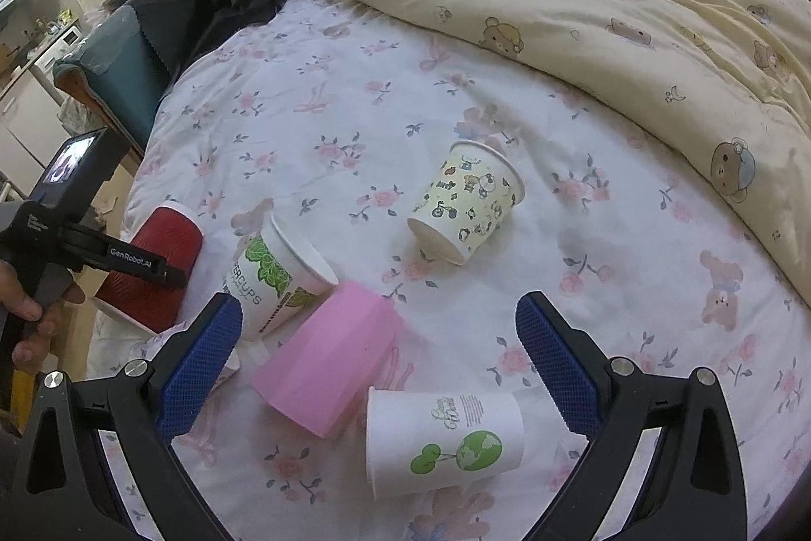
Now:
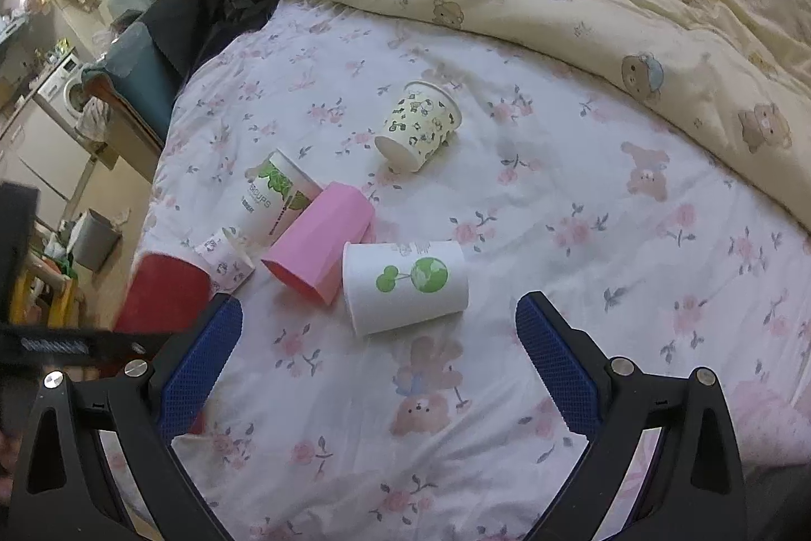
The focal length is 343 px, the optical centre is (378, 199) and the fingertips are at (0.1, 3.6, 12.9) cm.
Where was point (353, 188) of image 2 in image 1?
[375, 295]
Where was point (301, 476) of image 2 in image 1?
out of view
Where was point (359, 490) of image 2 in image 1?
out of view
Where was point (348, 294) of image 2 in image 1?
[370, 460]
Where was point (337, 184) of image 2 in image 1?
[354, 285]
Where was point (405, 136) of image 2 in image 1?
[455, 227]
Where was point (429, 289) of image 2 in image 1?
[476, 467]
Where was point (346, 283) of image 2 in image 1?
[369, 449]
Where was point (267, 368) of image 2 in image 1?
[257, 485]
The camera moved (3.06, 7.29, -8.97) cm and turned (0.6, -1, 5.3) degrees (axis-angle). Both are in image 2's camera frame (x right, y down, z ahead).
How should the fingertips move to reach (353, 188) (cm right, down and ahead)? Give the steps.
Match in image 1: (375, 295)
Lens distortion: small
Corrected for the turn = (375, 295) rotated by (-0.6, 1, -5.3) degrees = (390, 298)
Shift in y = 298 - 188 = 110 px
Pixels from centre = 298 - 199 = 99 px
Depth = (focal length × move down - pixels from centre × move ahead) / shift = (343 × 7.29 - 99 × (-8.97)) / 110 = (2500.47 - (-888.03)) / 110 = 3388.5 / 110 = 30.8 cm
Right of the camera = (x - centre x) × depth / focal length = (353 - 378) × 30.8 / 343 = -2.2 cm
Down from the camera = (y - centre y) × depth / focal length = (188 - 199) × 30.8 / 343 = -1.0 cm
From the fingertips = (right, down, depth) - fingertips = (-2.2, -1.0, 30.8) - (0.1, 3.6, 12.9) = (-2.3, -4.6, 17.9) cm
Between the fingers? no
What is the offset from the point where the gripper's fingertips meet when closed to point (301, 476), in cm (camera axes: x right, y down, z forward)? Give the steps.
Match in image 1: out of view, so can't triangulate
Depth by eye ≈ 19.2 cm
Right of the camera ≈ -5.9 cm
Down from the camera ≈ 21.1 cm
From the fingertips = (right, down, depth) - fingertips = (-5.9, 21.1, 19.2) - (0.1, 3.6, 12.9) = (-6.0, 17.5, 6.3) cm
Between the fingers? no
